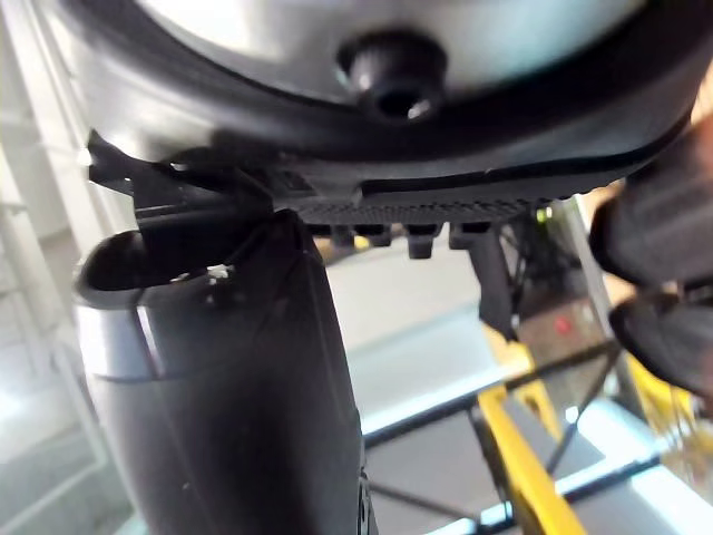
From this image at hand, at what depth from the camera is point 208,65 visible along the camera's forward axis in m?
0.050

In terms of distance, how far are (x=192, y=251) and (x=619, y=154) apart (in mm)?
86

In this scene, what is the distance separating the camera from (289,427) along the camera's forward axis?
0.061m

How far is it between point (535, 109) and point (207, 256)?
64 millimetres

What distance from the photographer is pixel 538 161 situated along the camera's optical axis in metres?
0.066

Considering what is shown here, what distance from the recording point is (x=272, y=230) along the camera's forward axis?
6.5cm

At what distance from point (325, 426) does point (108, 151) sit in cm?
7.1

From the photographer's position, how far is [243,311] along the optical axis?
5.5 cm

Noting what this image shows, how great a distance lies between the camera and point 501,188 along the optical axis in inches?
2.89

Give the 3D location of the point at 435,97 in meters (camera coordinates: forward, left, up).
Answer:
(0.050, -0.011, 0.026)

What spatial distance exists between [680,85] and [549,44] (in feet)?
0.083

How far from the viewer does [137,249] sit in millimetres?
65

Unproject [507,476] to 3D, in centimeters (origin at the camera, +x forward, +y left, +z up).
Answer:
(79.2, -34.0, -48.1)

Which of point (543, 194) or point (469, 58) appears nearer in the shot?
point (469, 58)

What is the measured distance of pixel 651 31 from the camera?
0.051 metres

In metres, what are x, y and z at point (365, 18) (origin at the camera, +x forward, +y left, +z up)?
(0.044, 0.000, 0.034)

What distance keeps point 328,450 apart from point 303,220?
5.0 cm

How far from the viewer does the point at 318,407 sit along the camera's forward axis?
0.067 meters

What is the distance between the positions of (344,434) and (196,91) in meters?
0.072
